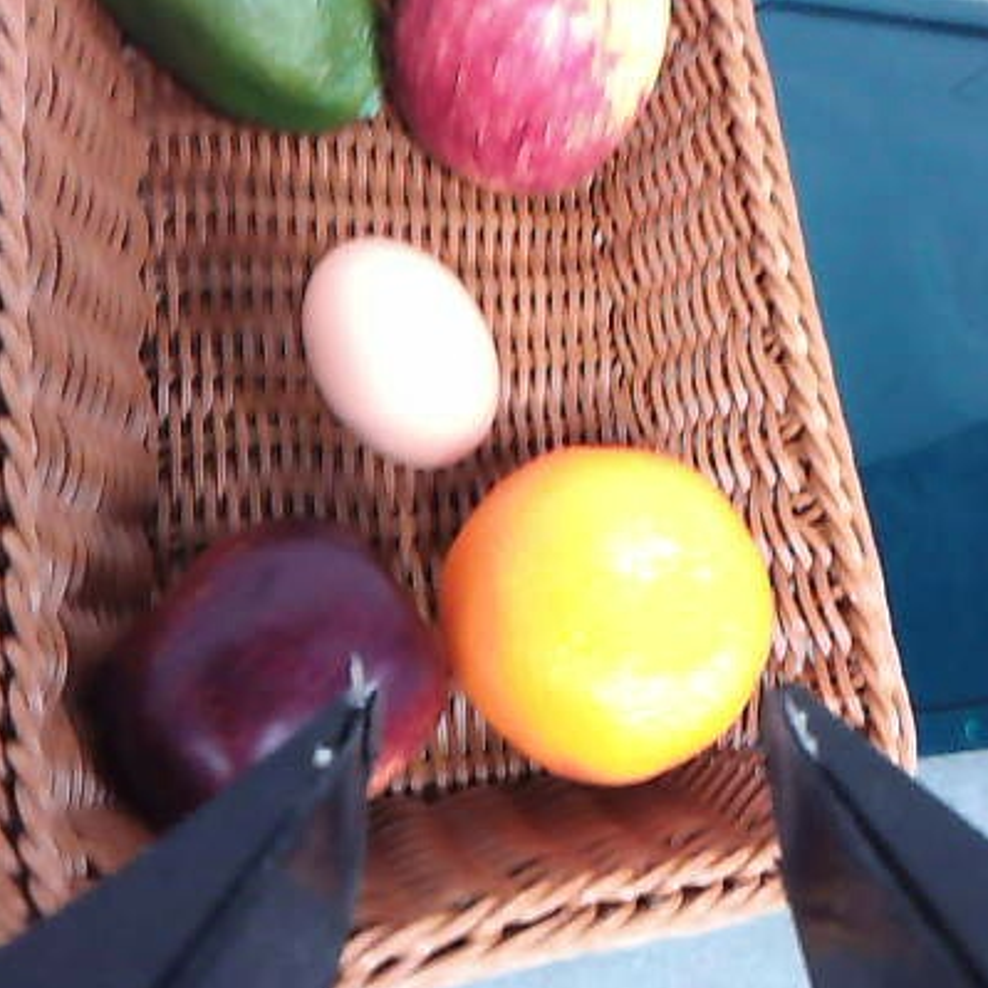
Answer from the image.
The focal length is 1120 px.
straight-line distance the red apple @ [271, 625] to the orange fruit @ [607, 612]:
7.0 cm
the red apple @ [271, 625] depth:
21.5 cm
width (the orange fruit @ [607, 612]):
7.5 cm
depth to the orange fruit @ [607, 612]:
24.1 cm
